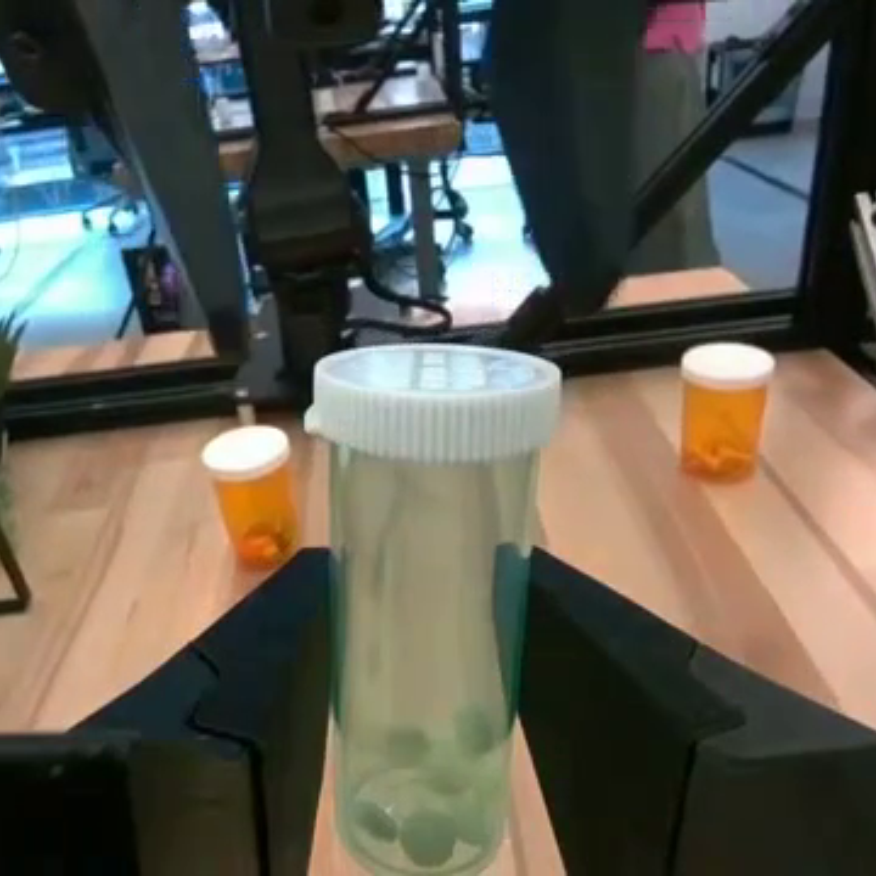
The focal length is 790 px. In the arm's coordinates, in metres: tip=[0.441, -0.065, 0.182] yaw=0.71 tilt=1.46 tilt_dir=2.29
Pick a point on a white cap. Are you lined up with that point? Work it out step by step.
White cap: at (436, 410)
Spot straight below the gripper: below the picture
Offset right in the picture ≈ 0.003 m
Offset up in the picture ≈ -0.021 m, after correcting for the viewing angle (in raw pixels, the point is above the landing spot)
Picture right, in the arm's axes = (cos(yaw), sin(yaw)) = (cos(0.71), sin(0.71)) = (0.758, 0.652)
Picture up, in the arm's axes = (-sin(yaw), cos(yaw)) = (-0.652, 0.758)
Move = offset right * picture right + offset up * picture up = 0.003 * (0.758, 0.652) + (-0.021) * (-0.652, 0.758) = (0.016, -0.014) m
Target = tip + move = (0.441, -0.065) + (0.016, -0.014) = (0.457, -0.079) m
Distance to move = sqrt(0.016^2 + (-0.014)^2) = 0.021 m
Lined up (within 0.02 m)? 0.021 >= 0.02, so no
